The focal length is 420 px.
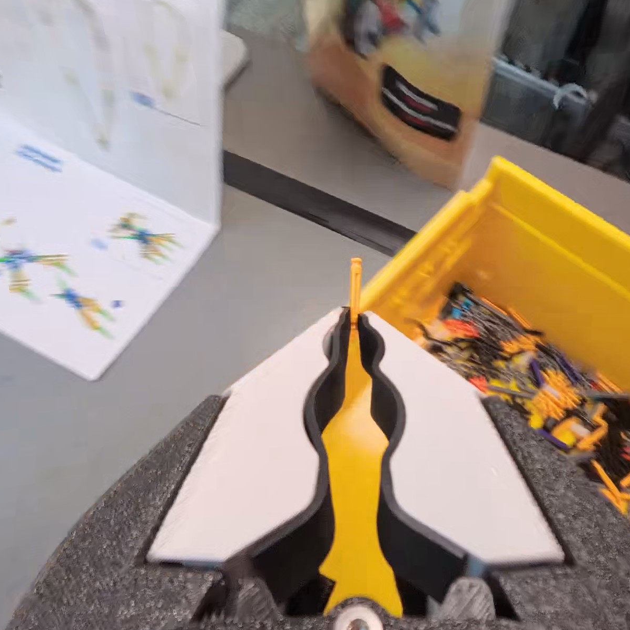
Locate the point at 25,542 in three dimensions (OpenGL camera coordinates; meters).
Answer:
(-0.163, -0.133, -0.250)

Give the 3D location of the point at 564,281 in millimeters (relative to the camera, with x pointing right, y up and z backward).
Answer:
(160, 20, -256)

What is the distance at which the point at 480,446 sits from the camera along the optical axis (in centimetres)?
7.8

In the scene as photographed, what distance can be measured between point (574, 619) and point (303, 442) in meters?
0.052

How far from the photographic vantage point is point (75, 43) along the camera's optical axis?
315mm

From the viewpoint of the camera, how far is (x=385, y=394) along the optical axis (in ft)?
0.326

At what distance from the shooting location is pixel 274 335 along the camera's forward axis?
0.309m

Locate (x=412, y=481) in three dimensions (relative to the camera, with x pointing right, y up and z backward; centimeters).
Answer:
(1.8, -3.0, -7.2)

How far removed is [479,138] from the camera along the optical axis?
0.398 meters

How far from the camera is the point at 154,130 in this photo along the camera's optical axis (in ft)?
1.067

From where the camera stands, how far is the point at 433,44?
0.277 metres

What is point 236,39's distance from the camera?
45.3cm

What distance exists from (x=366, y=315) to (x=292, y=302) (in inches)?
7.43

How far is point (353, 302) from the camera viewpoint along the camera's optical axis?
0.148 m

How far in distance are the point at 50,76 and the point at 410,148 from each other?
26.7cm

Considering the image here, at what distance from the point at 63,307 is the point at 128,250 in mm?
60
